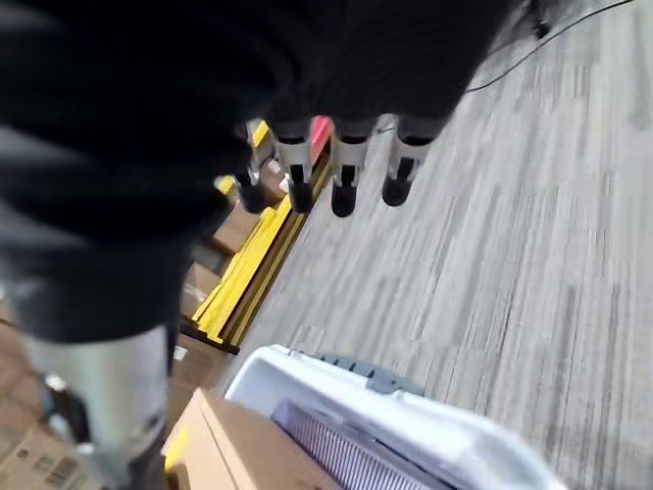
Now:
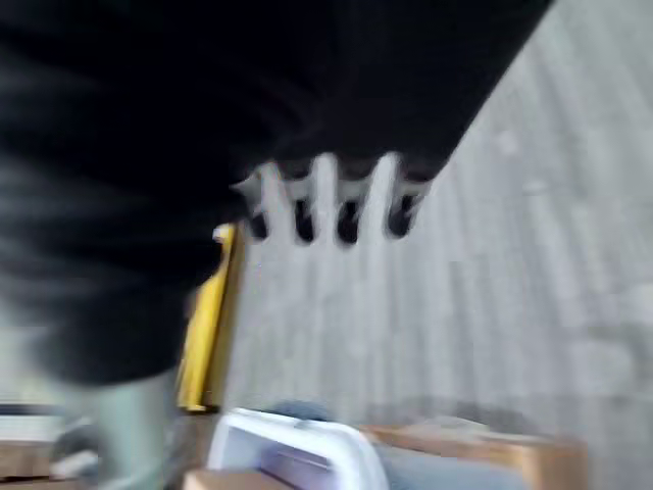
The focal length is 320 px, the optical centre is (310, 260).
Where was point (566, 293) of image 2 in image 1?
out of view
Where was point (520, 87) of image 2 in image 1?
out of view
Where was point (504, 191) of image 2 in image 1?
out of view
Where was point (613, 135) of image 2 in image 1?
out of view
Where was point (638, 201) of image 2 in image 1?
out of view
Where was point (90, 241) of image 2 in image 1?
on the gripper
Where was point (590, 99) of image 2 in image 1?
out of view
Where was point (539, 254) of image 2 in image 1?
out of view
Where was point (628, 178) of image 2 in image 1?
out of view
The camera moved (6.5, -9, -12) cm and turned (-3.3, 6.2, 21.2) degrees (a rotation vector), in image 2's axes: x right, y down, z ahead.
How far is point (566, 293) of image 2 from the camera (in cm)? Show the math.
Match in image 1: out of view, so can't triangulate
Estimated depth ≈ 59.8 cm
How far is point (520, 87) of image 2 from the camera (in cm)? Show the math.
Match in image 1: out of view, so can't triangulate
Estimated depth ≈ 73.7 cm
